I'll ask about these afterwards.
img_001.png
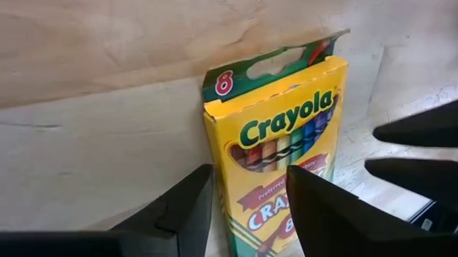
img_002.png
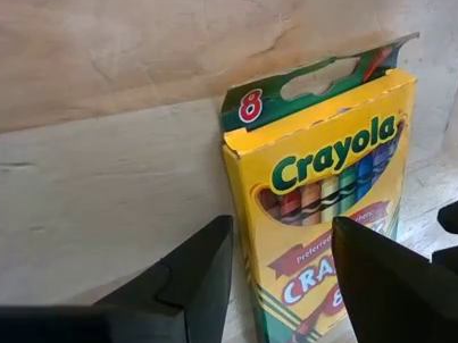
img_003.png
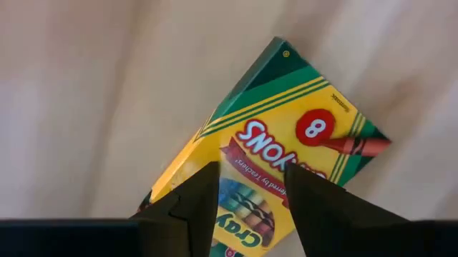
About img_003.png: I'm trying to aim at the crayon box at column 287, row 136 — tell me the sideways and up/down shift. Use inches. 0.5 right / 0.8 up
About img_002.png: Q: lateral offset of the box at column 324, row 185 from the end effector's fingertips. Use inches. 0.5 right
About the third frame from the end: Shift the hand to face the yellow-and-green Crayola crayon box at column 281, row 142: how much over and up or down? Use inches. 0.5 right / 0.4 up
